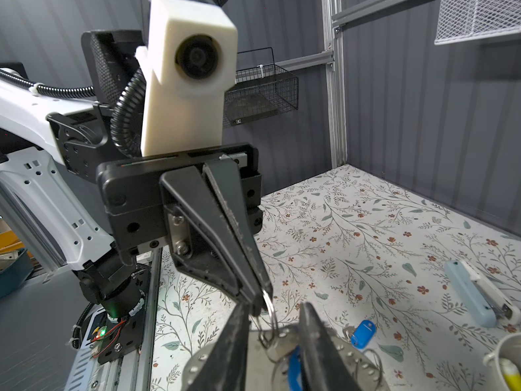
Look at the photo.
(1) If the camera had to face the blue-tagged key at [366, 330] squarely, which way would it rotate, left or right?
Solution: right
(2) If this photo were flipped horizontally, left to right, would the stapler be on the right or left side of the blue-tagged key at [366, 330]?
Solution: left
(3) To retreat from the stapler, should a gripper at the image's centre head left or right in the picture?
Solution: left
